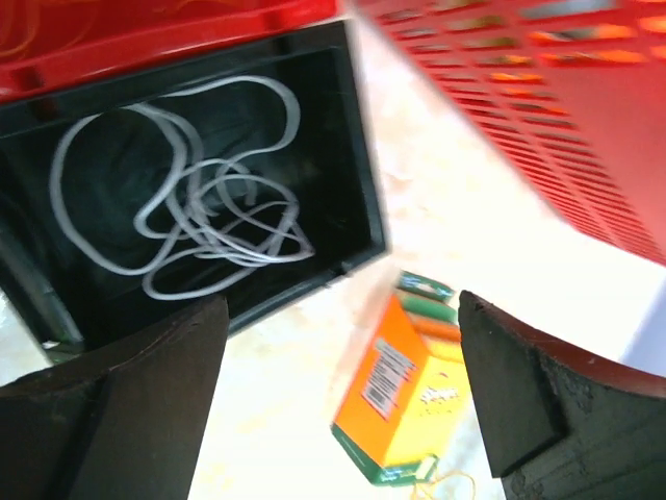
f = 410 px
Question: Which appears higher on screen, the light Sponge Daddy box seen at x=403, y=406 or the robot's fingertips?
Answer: the robot's fingertips

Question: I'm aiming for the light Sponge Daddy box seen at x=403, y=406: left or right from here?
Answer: right

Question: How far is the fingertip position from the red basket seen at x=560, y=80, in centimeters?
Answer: 15.8 cm

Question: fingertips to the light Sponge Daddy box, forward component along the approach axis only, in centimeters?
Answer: 2.7 cm

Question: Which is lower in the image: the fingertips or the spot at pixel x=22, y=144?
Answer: the fingertips

